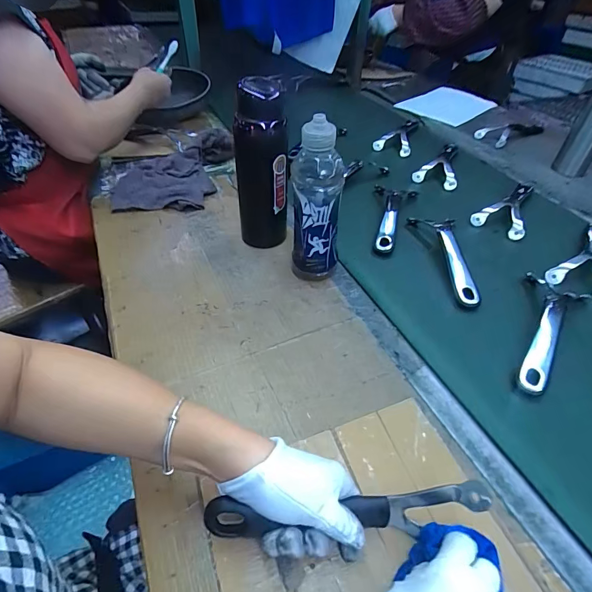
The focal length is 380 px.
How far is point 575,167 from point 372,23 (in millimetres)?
871

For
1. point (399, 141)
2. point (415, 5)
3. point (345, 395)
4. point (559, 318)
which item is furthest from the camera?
point (415, 5)

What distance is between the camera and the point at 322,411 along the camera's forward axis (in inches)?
16.80

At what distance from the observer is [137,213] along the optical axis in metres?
0.709

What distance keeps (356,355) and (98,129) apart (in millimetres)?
591

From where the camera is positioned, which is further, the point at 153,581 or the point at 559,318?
the point at 559,318

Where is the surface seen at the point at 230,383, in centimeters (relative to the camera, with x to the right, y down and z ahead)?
(-7.8, 10.3, 45.0)

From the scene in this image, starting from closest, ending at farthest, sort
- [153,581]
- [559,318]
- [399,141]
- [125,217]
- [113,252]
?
[153,581]
[559,318]
[113,252]
[125,217]
[399,141]

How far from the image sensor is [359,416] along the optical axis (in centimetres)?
41.9

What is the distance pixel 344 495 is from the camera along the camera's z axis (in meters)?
0.318

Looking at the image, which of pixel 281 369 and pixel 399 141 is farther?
pixel 399 141

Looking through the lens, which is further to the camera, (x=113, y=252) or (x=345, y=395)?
(x=113, y=252)

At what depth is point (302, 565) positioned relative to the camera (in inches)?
12.67

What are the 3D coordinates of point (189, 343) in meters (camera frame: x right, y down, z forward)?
(-0.140, 0.063, 0.500)

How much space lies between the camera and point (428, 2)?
1.292 metres

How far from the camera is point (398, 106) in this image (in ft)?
3.834

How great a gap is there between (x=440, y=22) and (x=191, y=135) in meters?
0.914

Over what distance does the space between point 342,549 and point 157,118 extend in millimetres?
993

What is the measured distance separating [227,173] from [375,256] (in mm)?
389

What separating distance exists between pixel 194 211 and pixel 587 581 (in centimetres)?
69.7

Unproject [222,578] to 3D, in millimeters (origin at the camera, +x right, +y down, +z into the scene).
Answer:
(-61, 235, 317)

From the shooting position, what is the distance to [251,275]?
0.586 metres

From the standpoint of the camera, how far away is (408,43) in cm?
140.2
